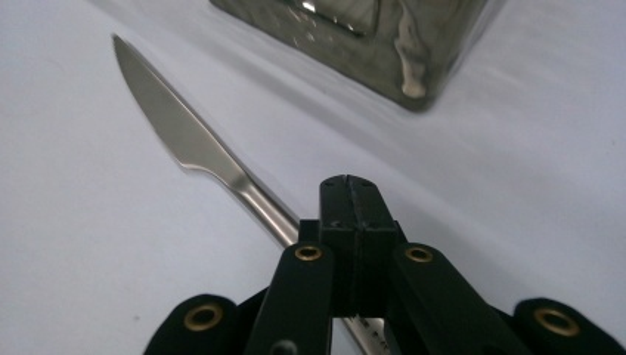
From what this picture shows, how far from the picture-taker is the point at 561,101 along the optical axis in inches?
6.25

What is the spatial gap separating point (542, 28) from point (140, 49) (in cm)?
22.7

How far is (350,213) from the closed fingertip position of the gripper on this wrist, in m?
0.027

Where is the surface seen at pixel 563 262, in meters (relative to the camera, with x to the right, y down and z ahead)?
(0.105, 0.036, 0.133)

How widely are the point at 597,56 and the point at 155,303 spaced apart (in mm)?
245

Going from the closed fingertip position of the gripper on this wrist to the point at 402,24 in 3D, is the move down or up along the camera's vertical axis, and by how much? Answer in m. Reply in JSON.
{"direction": "up", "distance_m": 0.065}

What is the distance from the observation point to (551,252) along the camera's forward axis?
135 millimetres

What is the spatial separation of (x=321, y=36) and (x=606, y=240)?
155 mm

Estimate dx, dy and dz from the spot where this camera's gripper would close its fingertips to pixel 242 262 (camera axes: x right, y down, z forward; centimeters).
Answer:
(-3.9, 3.1, 2.8)

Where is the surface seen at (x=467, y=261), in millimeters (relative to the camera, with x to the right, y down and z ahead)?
(66, 36, 137)

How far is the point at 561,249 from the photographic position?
0.135m

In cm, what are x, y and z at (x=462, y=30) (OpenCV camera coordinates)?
(5.4, -5.3, 11.4)

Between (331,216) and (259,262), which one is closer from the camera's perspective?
(331,216)

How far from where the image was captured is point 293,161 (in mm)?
158

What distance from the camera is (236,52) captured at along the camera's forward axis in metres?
0.182

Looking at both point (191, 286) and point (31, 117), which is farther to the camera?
point (31, 117)

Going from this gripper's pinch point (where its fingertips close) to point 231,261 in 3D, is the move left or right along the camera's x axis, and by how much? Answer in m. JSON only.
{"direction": "left", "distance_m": 0.045}

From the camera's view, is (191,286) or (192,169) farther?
(192,169)

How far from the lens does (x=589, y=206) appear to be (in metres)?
0.141

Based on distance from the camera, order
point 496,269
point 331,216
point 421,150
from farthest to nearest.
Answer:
point 421,150 > point 496,269 > point 331,216

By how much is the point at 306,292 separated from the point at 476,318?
0.097 feet

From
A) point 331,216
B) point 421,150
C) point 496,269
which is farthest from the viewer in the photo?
point 421,150

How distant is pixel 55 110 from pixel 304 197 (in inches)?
5.75

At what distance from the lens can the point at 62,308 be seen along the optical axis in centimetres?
13.7

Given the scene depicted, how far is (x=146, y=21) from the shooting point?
0.194m

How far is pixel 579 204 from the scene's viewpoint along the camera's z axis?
0.141 m
